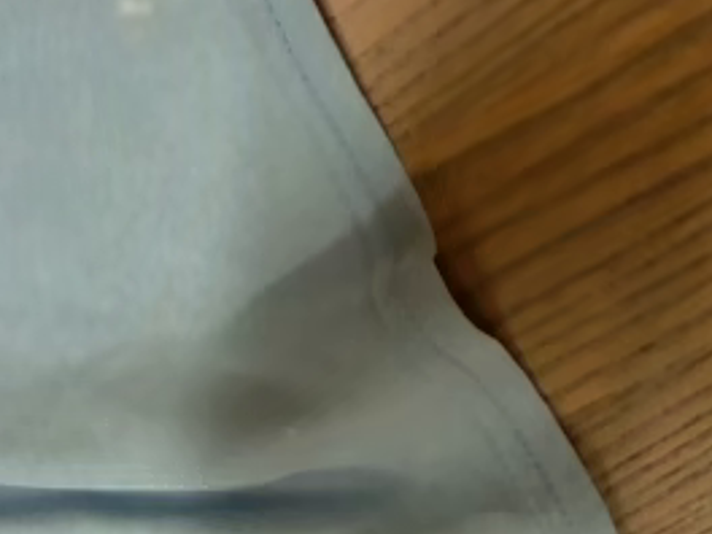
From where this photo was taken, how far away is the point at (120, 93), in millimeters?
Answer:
Estimated at 194 mm.
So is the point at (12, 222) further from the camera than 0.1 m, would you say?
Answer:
yes
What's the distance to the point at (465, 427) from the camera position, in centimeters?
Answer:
It's about 20.6 cm away.
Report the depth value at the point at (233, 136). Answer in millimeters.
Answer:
The depth is 194 mm.
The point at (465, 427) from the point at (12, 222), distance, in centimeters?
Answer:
About 11.4 cm, straight-line.
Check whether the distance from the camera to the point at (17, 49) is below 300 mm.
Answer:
yes
